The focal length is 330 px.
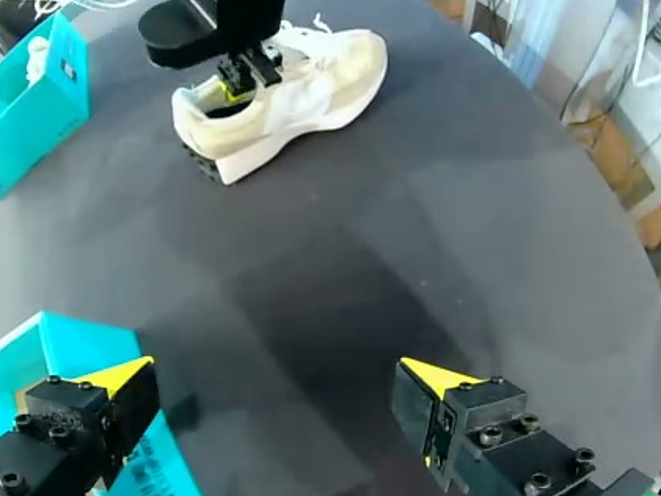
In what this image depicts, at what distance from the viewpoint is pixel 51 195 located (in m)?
0.409

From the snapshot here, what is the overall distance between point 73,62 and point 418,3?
0.696m

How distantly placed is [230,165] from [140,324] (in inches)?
8.47

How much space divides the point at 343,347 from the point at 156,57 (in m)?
0.307

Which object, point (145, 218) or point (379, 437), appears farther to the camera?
point (145, 218)

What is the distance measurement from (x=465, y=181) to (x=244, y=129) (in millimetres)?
256

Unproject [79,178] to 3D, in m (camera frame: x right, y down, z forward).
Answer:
(-0.397, -0.112, 0.412)

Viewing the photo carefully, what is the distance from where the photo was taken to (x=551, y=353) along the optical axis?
29.7cm

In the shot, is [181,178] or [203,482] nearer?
[203,482]

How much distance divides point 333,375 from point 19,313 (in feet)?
1.619

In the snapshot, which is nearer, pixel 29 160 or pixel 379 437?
pixel 379 437

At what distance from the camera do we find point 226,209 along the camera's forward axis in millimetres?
372

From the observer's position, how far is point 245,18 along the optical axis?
200mm

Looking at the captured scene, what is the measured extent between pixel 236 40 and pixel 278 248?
21.4 cm

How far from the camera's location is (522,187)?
14.01 inches

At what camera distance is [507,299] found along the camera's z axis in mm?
320

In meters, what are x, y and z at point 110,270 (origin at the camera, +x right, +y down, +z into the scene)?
(-0.279, 0.032, 0.359)

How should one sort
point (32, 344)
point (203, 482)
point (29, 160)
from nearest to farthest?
point (32, 344) → point (203, 482) → point (29, 160)

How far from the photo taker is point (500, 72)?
1.351 ft

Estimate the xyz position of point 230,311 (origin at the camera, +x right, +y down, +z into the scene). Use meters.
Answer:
(-0.105, 0.068, 0.335)

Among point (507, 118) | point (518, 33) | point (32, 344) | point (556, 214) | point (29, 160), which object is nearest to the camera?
point (32, 344)

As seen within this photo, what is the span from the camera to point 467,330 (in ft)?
1.030

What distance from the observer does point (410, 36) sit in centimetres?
44.3
